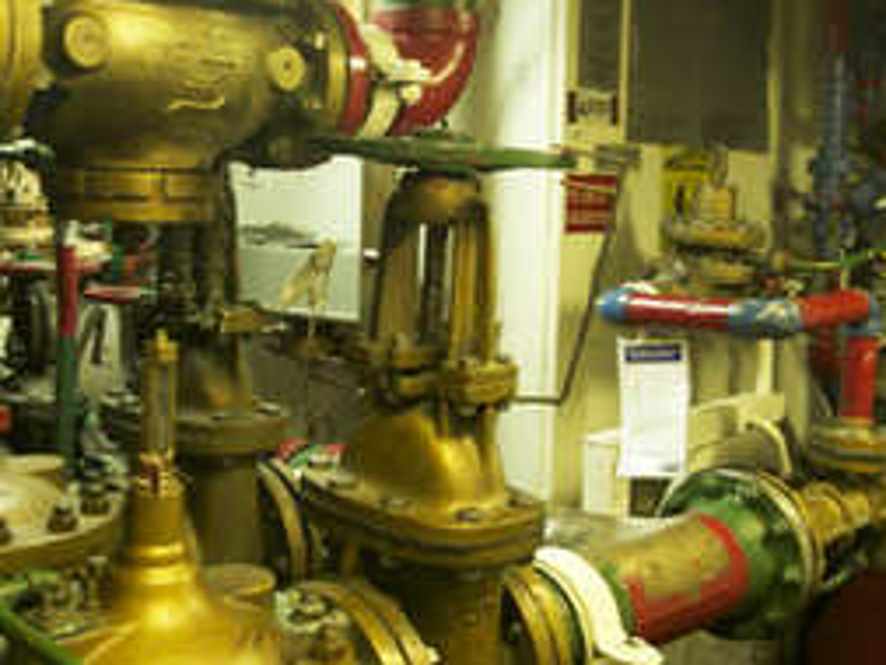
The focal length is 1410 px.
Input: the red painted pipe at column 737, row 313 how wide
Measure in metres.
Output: around 0.06 m
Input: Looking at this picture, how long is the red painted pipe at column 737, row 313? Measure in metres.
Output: around 0.46 m
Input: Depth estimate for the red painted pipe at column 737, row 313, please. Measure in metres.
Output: around 2.37 m
